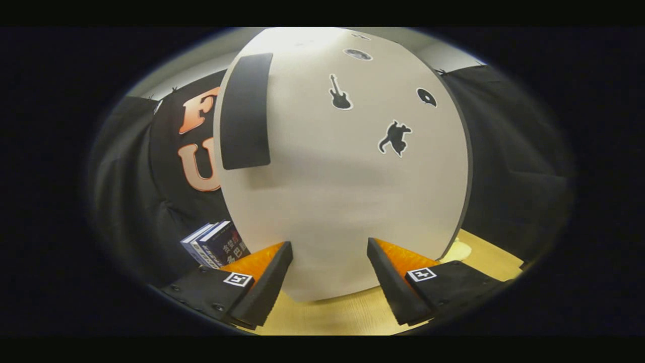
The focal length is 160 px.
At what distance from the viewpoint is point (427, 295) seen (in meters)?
0.050

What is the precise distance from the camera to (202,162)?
21.07 inches

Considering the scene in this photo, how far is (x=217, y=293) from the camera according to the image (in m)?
0.051

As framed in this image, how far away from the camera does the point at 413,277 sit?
0.071 metres

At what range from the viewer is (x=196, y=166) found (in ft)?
1.760

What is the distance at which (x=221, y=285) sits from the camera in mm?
60
